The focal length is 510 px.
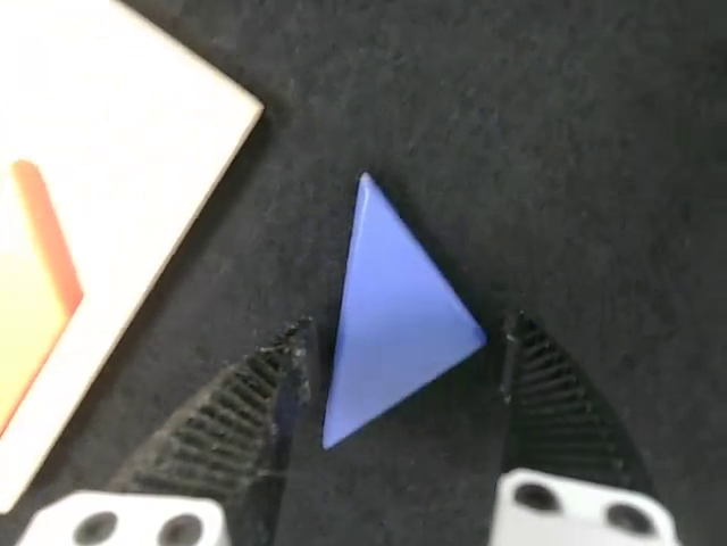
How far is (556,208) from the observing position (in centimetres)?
11.9

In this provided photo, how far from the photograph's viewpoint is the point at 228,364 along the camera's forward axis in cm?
12.9

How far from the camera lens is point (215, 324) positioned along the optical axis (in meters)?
0.13

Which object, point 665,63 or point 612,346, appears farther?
point 612,346

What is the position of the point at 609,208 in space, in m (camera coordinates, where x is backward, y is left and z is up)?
(-0.120, -0.058, 0.013)

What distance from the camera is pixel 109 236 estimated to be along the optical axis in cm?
11.2

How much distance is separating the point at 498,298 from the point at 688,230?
0.154 feet

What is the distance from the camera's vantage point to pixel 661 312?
0.423 feet

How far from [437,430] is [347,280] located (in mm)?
52

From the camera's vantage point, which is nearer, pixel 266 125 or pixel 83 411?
pixel 266 125

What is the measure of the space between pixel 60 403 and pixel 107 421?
0.01m

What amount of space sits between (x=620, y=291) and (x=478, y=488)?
2.62 inches

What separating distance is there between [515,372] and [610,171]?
0.05 metres

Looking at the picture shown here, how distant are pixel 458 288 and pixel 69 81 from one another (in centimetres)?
9.4

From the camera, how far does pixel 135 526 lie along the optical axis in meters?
0.07

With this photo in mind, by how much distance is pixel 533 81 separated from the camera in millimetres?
110

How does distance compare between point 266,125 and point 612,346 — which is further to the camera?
point 612,346

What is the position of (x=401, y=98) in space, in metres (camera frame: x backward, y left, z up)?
(-0.110, -0.009, 0.035)

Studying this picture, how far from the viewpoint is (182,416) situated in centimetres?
9.6

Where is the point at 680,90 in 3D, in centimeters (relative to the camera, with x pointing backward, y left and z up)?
(-11.1, -7.0, 3.7)

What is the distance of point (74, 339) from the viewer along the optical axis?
11.8 centimetres
